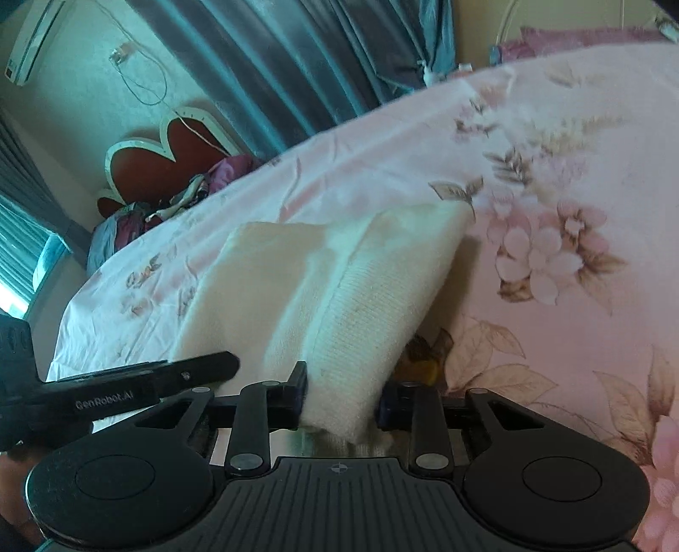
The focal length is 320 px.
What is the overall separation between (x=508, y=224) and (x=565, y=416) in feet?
0.44

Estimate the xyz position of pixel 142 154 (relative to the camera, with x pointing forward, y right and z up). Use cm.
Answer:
(154.8, -122.9, 86.5)

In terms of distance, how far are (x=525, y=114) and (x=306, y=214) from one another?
0.26 m

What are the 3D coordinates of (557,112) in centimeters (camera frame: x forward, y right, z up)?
(21.8, 21.5, 17.8)

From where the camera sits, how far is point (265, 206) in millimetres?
385

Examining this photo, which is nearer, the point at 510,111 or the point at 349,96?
the point at 510,111

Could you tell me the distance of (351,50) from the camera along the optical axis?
3.439 ft

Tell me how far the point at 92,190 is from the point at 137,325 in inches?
89.03

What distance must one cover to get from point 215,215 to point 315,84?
113.7 cm

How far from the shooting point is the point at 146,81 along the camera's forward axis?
3.941ft

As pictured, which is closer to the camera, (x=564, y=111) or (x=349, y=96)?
(x=564, y=111)

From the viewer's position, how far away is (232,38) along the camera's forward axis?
1.00m

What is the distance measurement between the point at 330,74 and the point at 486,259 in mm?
1370

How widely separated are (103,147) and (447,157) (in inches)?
90.26

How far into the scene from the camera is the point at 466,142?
0.868 ft

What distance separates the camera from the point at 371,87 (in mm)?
1180

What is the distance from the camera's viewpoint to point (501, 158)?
230 millimetres

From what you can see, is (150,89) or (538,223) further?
(150,89)

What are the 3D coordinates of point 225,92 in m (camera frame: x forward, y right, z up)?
(1.241, -0.559, 0.980)

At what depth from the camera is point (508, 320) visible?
0.17m

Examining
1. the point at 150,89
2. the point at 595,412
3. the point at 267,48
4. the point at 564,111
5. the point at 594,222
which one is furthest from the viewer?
the point at 150,89

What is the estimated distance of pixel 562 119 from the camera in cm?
21.1

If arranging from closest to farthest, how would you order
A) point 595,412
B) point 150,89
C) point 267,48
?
1. point 595,412
2. point 267,48
3. point 150,89
